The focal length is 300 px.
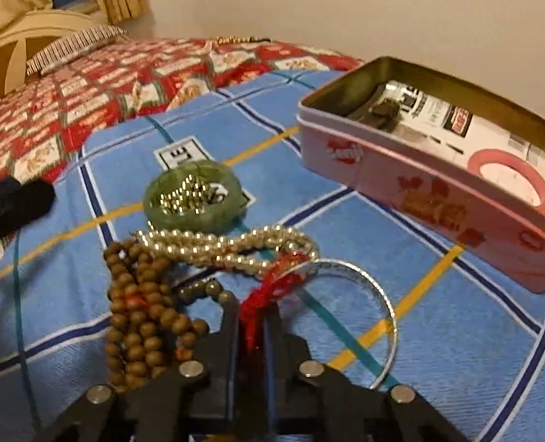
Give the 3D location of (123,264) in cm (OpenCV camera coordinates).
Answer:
(-7.4, 2.1, 13.4)

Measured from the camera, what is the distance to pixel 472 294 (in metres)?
0.129

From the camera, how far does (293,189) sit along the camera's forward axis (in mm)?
198

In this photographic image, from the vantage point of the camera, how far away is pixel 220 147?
237 mm

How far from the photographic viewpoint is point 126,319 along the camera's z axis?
11.3 centimetres

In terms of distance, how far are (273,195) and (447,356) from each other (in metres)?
0.141

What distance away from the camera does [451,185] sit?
13.8 cm

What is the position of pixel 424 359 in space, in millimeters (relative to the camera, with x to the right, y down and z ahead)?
(70, 60, 111)

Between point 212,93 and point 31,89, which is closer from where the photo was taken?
point 212,93

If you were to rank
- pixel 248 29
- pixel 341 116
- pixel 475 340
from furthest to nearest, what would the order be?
pixel 248 29
pixel 341 116
pixel 475 340

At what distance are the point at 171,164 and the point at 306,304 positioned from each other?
15.5 centimetres

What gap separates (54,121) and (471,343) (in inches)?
23.12

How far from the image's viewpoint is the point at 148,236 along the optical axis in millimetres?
146

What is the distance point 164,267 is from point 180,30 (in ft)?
7.987

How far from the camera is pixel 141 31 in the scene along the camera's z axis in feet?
5.765

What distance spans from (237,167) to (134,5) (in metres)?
2.155

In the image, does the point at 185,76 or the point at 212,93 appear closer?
the point at 212,93

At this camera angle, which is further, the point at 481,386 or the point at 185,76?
the point at 185,76

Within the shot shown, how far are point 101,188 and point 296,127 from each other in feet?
0.550

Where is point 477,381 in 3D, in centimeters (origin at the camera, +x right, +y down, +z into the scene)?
(9.5, 7.0, 9.7)

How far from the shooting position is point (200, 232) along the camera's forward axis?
167 mm

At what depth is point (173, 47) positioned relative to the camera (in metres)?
0.697

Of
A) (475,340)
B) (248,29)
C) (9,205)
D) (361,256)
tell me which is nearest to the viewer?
(9,205)
